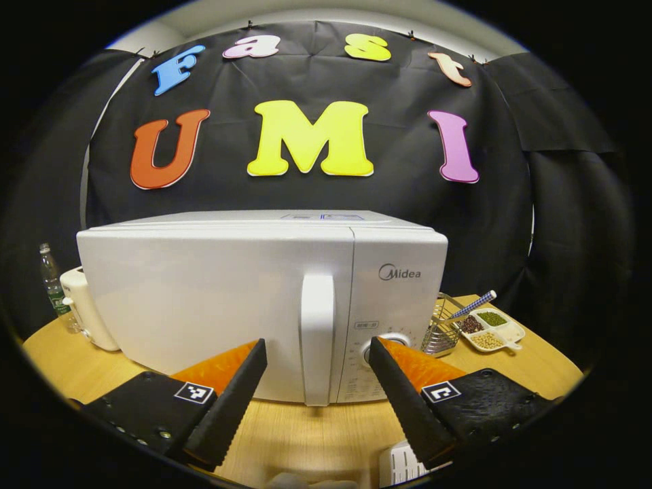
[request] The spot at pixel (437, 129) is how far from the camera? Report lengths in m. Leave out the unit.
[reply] 0.542
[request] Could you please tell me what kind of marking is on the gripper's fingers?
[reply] Black-and-white square tags
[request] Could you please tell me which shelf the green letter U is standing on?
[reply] The U is red-orange and hangs on a black backdrop.
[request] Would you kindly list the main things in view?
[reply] There is a white microwave, a wooden table, colourful letters on a black curtain, a clear bottle, a wire basket, a divided tray of small foods and a two-fingered gripper.
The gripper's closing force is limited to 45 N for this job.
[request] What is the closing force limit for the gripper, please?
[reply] 45 N
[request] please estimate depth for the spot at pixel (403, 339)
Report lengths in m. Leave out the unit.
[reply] 0.155
